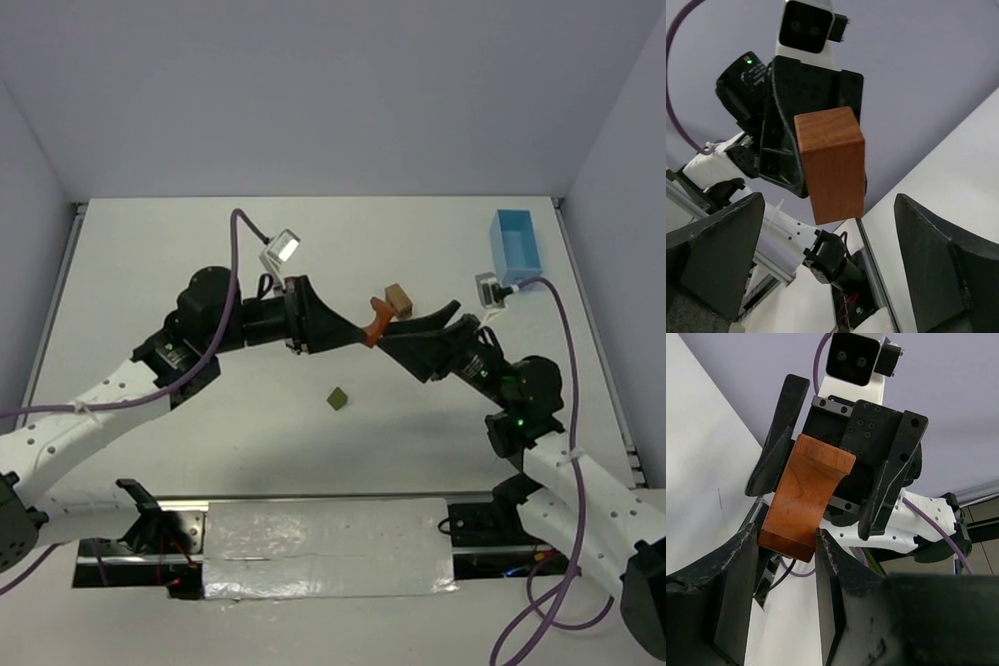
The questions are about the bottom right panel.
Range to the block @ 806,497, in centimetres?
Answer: 14.9 centimetres.
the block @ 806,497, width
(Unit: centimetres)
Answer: 2.8 centimetres.
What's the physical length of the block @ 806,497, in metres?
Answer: 0.062 metres.
